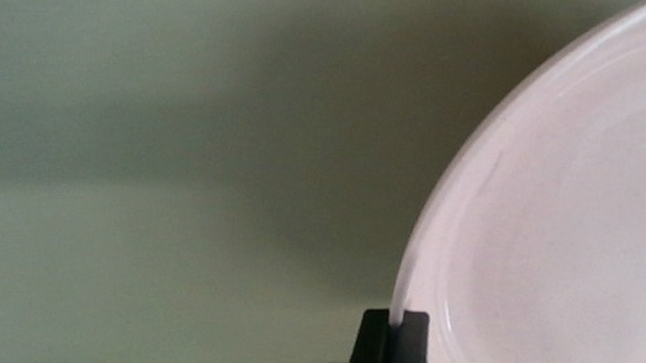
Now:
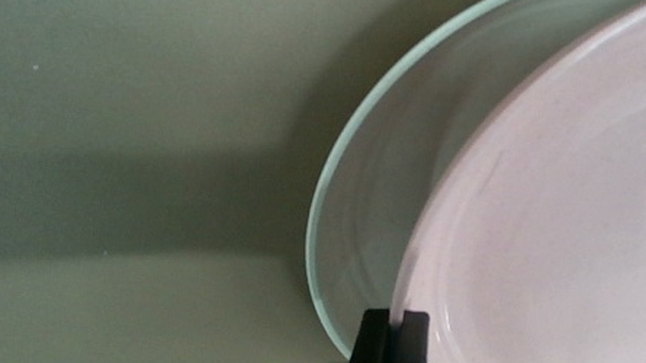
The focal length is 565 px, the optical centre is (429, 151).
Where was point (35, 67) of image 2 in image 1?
[444, 57]
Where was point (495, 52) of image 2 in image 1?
out of view
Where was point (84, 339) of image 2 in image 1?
hidden
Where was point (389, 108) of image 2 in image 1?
out of view
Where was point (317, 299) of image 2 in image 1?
hidden
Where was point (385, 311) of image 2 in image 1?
on the gripper
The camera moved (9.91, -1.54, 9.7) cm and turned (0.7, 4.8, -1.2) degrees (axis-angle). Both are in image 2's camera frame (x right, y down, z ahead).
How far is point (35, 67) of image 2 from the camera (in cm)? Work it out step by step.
In image 1: (444, 57)
Lens distortion: small
Corrected for the turn = (444, 57) rotated by (-0.7, -4.8, 1.2) degrees = (399, 64)
Parallax in x = 399 - 35 = 364 px
Pixels from centre = 399 - 429 = -30 px
Depth = (focal length * move right - pixels from centre * move ahead) / parallax = (565 * 9.91 - (-30) * 9.7) / 364 = (5599.15 - (-291)) / 364 = 5890.15 / 364 = 16.2 cm
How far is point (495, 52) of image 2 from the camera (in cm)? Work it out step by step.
In image 1: out of view, so can't triangulate
Depth ≈ 17.6 cm
